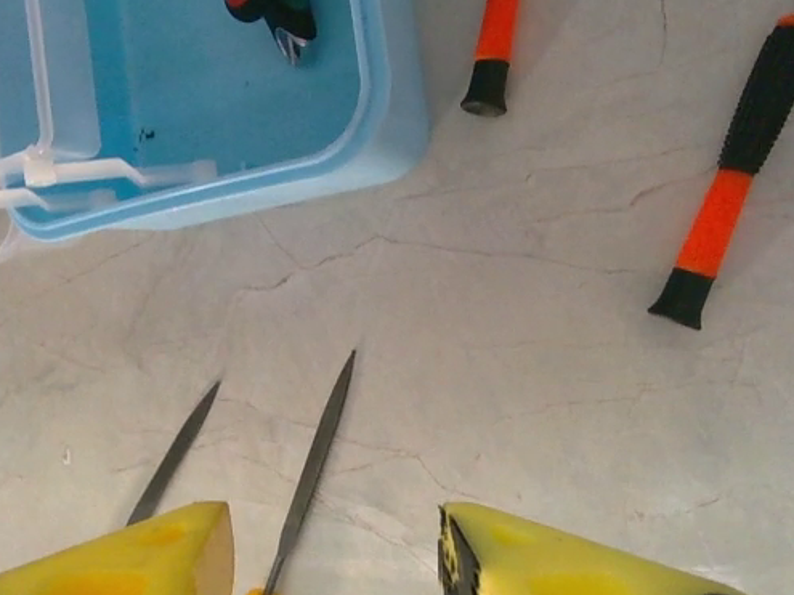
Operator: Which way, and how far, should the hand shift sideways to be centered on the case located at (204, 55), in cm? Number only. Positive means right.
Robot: -5.6
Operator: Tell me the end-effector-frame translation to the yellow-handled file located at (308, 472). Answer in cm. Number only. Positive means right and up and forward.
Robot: [-0.9, -10.9, 13.6]
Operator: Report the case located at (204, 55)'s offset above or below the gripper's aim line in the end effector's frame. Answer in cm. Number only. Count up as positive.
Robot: 4.6
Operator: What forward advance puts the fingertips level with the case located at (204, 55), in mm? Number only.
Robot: 228
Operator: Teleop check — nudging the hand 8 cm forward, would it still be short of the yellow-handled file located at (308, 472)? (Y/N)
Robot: Y
